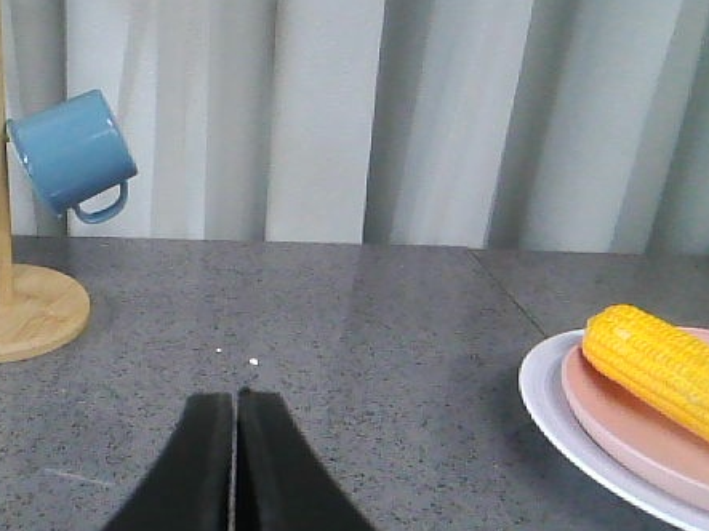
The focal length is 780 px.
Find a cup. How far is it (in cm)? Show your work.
Position in the image: (71, 149)
Endpoints: (33, 181), (123, 140)
Span in the image = √((123 - 33)² + (181 - 140)²) = 99 px
Actual span ≈ 6.5 cm
Depth = focal length · actual span / span in the image = 780 · 6.5 / 99 = 51.2 cm
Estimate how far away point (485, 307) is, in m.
0.661
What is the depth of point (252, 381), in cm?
53.5
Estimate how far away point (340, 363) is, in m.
0.565
